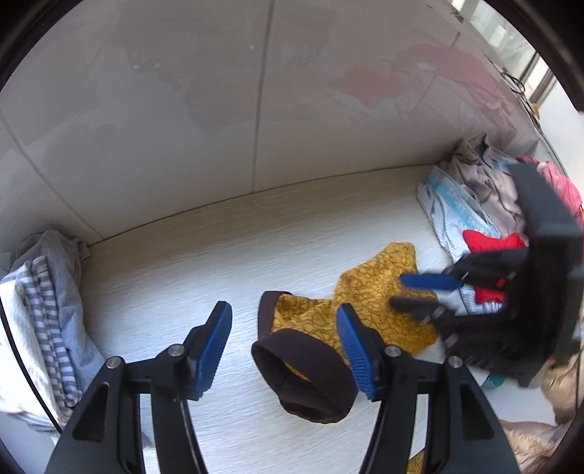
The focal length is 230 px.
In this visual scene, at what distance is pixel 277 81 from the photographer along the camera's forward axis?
129 mm

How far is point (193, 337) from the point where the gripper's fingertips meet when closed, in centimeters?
6.1

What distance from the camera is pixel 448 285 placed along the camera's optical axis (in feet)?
0.499

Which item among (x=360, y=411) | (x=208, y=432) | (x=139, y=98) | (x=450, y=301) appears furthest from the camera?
(x=450, y=301)

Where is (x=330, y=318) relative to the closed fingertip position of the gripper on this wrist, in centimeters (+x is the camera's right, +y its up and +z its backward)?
(4.1, -2.6, -5.8)

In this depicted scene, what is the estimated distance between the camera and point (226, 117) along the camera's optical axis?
145mm

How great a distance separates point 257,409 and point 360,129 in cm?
29.8

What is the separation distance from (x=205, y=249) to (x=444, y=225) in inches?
12.50

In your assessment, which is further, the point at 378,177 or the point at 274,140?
the point at 378,177

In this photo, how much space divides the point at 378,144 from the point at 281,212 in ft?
0.497

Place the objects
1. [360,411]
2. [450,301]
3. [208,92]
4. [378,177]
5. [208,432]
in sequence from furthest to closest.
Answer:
[378,177] → [450,301] → [360,411] → [208,432] → [208,92]

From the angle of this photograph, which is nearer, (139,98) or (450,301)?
(139,98)

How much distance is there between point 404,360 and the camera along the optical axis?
6.7 cm

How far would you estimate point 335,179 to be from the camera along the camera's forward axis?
0.918ft

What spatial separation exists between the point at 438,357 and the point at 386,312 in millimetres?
123

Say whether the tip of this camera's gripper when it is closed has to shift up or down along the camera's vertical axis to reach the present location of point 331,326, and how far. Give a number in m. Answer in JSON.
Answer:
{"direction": "down", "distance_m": 0.032}

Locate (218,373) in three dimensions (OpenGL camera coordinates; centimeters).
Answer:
(-5.9, -11.2, -17.3)

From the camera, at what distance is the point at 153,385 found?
53mm

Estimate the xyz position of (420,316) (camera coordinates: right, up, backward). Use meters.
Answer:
(0.116, -0.057, -0.159)

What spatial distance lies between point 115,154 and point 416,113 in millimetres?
312

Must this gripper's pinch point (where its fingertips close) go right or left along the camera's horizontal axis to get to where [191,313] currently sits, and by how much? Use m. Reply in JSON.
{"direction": "left", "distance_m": 0.086}

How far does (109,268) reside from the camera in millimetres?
189

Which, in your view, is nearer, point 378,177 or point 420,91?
point 420,91

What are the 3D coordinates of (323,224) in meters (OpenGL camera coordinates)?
(0.044, 0.027, -0.249)

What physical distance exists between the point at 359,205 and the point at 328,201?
43 millimetres

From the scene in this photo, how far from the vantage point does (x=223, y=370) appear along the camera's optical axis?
0.175 m

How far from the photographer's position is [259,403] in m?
0.167
